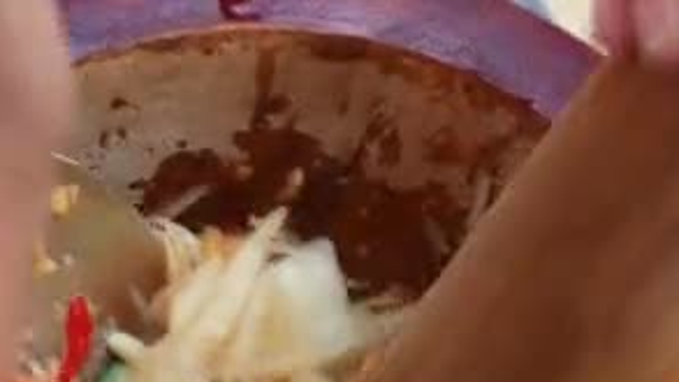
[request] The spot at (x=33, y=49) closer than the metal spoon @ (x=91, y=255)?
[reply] Yes.
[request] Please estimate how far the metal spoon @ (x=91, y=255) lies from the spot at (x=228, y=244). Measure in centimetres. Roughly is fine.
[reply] 4 centimeters.
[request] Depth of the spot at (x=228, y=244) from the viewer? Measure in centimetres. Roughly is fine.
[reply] 86 centimeters.
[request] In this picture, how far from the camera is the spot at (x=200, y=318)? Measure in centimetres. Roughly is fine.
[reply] 85 centimeters.
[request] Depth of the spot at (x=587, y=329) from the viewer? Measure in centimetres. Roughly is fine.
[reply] 74 centimeters.
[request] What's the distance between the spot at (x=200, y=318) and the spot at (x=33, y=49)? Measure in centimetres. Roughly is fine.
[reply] 28 centimeters.
